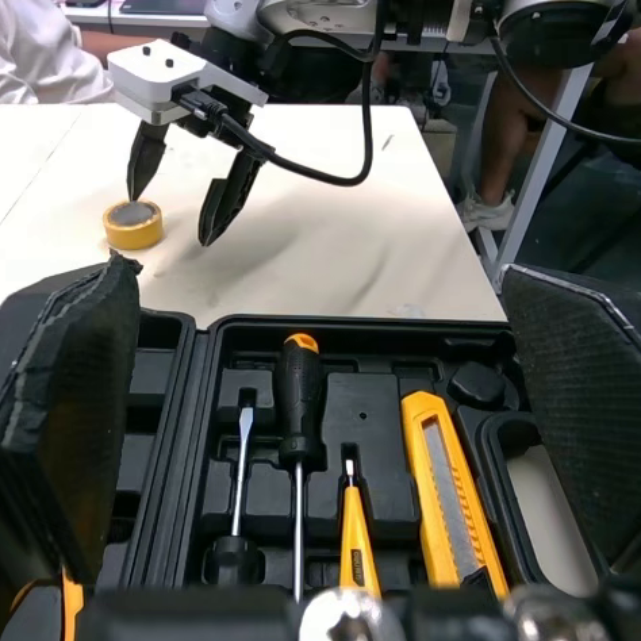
Input: Teleop here, how wide is the yellow tester pen at (459, 548) so I can set the jaws in m? A rough figure will do.
Output: 0.03m
Input: Which sits closer to the camera, the screwdriver at (300, 368) or the yellow tester pen at (459, 548), in this frame?
(A) the yellow tester pen (B) the screwdriver
Output: A
